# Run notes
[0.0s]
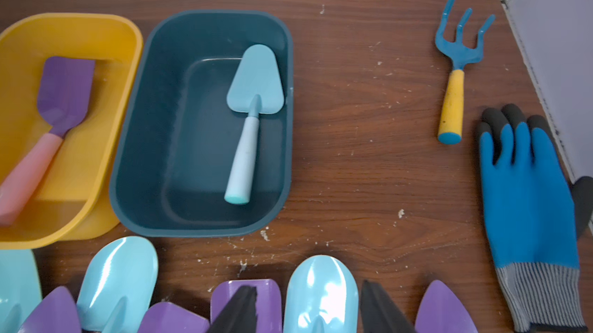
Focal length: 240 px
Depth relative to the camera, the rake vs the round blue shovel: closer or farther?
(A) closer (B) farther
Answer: (B)
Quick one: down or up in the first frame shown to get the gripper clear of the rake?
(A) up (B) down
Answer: (B)
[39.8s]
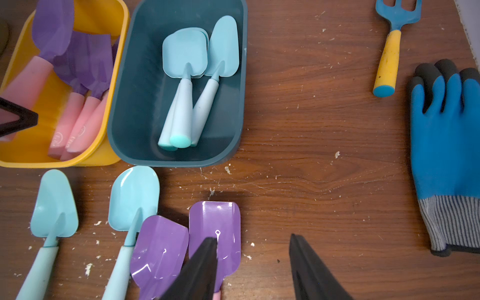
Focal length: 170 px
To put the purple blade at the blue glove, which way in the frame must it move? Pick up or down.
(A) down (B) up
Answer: (B)
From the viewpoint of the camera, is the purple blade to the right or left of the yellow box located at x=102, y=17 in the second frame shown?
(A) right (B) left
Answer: (A)
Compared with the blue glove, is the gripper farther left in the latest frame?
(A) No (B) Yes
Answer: (B)
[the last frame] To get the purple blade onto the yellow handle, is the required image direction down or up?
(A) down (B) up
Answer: (B)
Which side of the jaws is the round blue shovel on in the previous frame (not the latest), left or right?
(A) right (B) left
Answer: (A)
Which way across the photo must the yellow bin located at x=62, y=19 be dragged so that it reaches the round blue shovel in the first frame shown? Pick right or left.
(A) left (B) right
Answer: (B)
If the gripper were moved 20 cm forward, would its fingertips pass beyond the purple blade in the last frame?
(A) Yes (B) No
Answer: (A)
